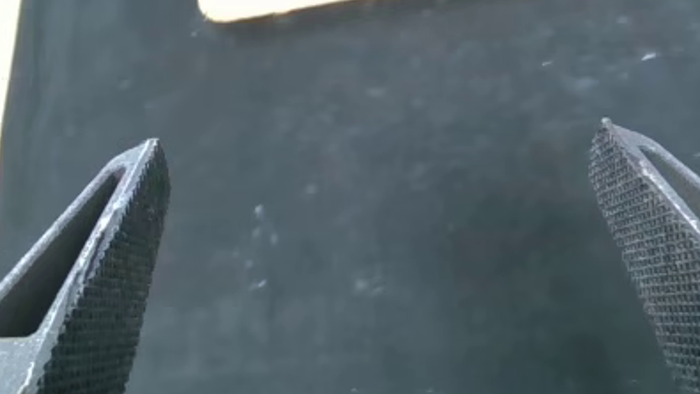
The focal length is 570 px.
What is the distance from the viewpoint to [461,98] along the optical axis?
0.441m

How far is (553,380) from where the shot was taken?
35.6cm

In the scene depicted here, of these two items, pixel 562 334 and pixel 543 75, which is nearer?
pixel 562 334

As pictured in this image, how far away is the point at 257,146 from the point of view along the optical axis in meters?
0.441

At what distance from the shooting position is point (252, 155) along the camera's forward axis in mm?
439

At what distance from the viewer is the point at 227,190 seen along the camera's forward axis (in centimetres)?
42.8

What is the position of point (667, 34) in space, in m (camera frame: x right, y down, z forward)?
(0.249, -0.128, 0.448)

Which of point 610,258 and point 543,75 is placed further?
point 543,75

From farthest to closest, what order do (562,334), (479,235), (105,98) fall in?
(105,98), (479,235), (562,334)

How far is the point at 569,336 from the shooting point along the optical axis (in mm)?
365

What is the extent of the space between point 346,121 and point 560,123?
0.524 ft

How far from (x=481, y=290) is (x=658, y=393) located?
0.117 metres

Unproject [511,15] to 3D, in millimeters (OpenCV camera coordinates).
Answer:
(133, -150, 467)

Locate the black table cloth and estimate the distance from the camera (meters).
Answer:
(378,295), 0.385 meters

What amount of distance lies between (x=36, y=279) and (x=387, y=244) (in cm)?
32.4

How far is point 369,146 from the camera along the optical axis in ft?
1.415

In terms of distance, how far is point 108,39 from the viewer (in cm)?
49.9

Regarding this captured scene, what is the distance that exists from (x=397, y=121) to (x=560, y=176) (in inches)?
4.88
